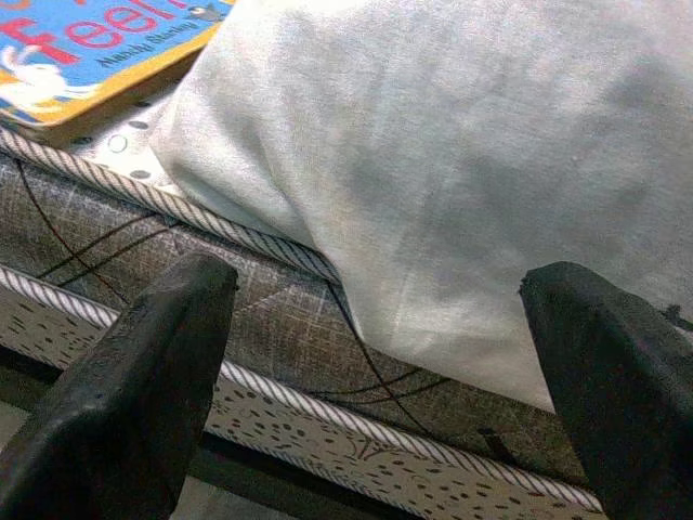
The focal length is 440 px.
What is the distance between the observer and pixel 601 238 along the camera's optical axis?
0.118m

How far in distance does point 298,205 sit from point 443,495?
200mm

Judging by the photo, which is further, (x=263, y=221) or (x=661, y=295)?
(x=263, y=221)

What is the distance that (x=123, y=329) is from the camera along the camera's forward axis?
0.217ft

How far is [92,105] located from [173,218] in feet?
0.235

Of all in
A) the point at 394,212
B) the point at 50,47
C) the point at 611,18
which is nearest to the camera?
the point at 611,18

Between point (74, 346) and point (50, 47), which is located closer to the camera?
point (50, 47)

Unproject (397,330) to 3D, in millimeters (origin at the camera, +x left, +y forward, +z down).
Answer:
(-17, 151, 25)

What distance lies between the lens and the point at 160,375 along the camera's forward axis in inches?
2.48

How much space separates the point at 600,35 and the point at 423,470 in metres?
0.213

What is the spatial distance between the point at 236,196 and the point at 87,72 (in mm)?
124

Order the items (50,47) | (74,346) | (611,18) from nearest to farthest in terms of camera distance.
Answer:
(611,18)
(50,47)
(74,346)

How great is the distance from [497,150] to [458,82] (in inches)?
0.80

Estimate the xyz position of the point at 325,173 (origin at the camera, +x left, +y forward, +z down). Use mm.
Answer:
(7, 136, -26)

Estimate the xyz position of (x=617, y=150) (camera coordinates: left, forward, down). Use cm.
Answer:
(-6.6, 10.8, -2.6)

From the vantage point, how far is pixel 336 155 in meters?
0.133

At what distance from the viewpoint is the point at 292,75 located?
0.133m

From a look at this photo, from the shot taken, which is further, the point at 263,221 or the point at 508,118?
the point at 263,221

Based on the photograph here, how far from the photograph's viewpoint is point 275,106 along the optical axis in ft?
0.451

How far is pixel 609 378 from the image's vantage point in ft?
0.231

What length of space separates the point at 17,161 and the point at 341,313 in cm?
15.3

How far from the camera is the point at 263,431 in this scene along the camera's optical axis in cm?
27.4

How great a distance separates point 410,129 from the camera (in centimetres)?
12.3
